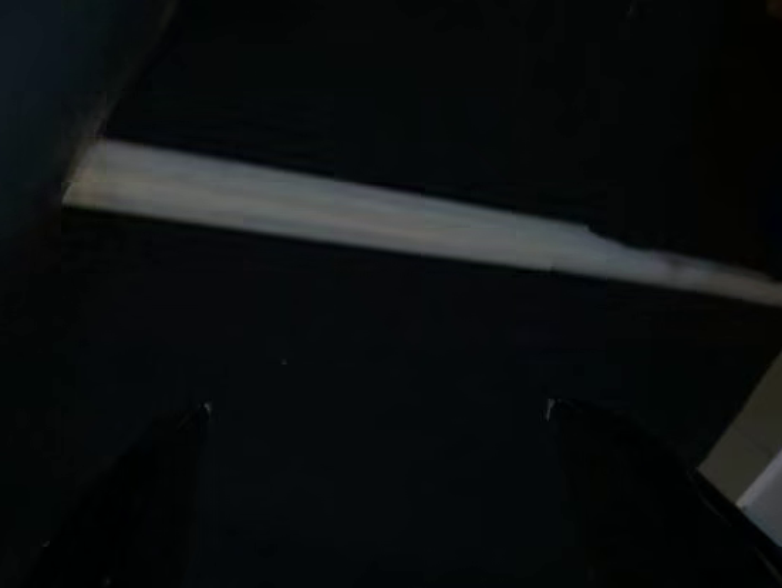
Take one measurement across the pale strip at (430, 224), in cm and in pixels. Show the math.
True size ≈ 3.4 cm
Opposite edges: (425, 255), (435, 198)
Apparent size = √((435 − 425)² + (255 − 198)²) = 58 px
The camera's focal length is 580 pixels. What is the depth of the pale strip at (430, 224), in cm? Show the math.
Distance = focal length × true size / apparent size = 580 × 3.4 / 58 = 34.0 cm
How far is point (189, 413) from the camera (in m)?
0.10
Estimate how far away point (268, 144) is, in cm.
28.1
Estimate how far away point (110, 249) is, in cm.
28.9
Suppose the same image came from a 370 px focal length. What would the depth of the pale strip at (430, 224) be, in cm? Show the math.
Distance = focal length × true size / apparent size = 370 × 3.4 / 58 = 21.7 cm
